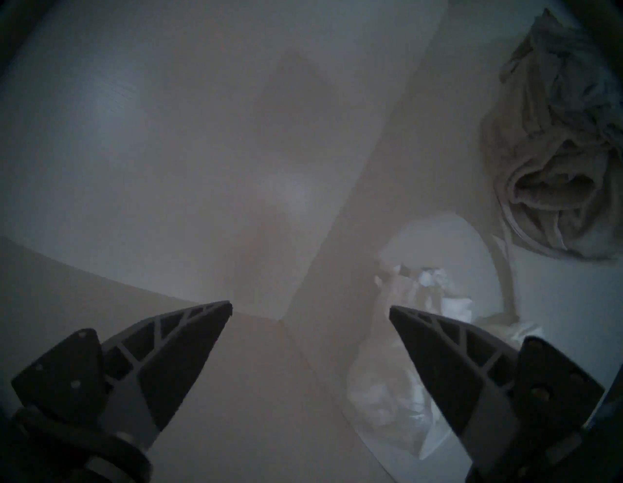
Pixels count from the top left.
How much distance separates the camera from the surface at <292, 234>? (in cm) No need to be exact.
49
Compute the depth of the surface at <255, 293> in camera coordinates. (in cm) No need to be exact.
49
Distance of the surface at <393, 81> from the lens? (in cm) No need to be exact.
48
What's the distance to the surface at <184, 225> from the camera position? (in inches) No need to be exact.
15
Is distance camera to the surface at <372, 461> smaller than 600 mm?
yes
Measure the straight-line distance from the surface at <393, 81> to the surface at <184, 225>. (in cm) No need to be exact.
52
